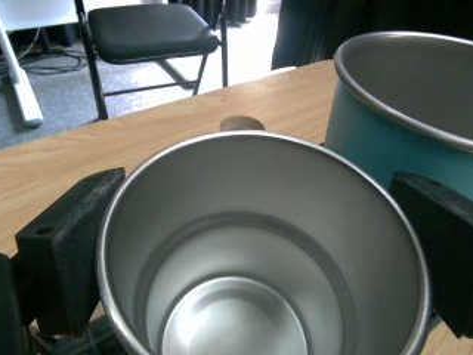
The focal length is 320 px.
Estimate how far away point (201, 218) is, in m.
0.104
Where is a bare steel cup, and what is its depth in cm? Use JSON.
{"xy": [238, 296], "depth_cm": 11.6}
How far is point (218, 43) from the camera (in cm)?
101.1
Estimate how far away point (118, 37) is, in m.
0.918
